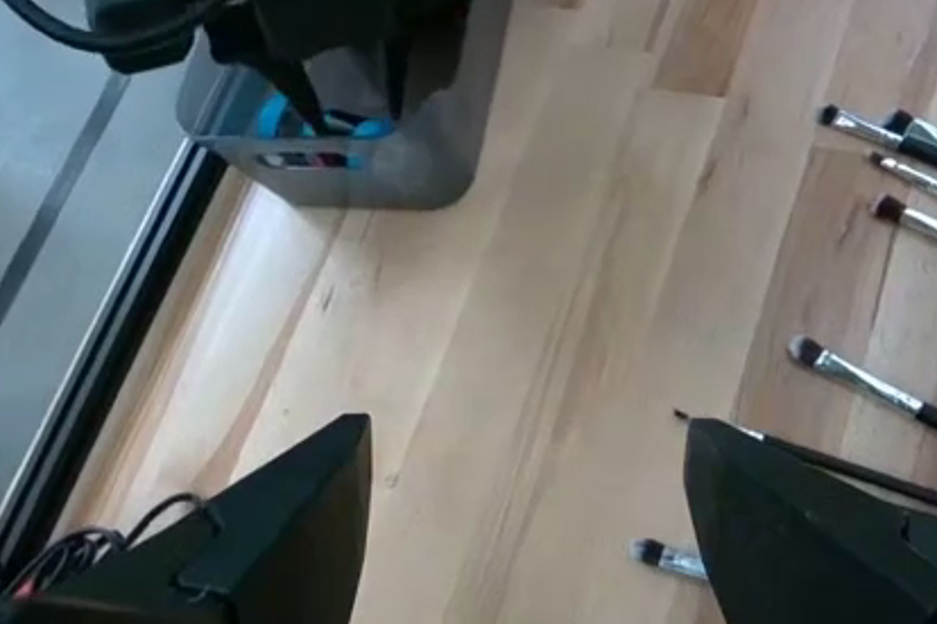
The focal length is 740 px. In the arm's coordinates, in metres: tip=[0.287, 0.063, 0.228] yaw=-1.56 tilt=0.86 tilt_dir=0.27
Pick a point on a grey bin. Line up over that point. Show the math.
Grey bin: pixel (415, 163)
Where the gripper would land: (640, 622)
Offset right in the picture ≈ -0.080 m
Offset up in the picture ≈ 0.201 m
Picture right, in the arm's axes = (cos(yaw), sin(yaw)) = (cos(-1.56), sin(-1.56)) = (0.011, -1.000)
Picture up, in the arm's axes = (-sin(yaw), cos(yaw)) = (1.000, 0.011)
Move = offset right · picture right + offset up · picture up = -0.080 · (0.011, -1.000) + 0.201 · (1.000, 0.011) = (0.200, 0.082) m
Target = tip + move = (0.287, 0.063) + (0.200, 0.082) = (0.487, 0.145) m
Distance to move = √(0.200² + 0.082²) = 0.216 m
Already lined up (within 0.02 m)? 0.216 ≥ 0.02, so no
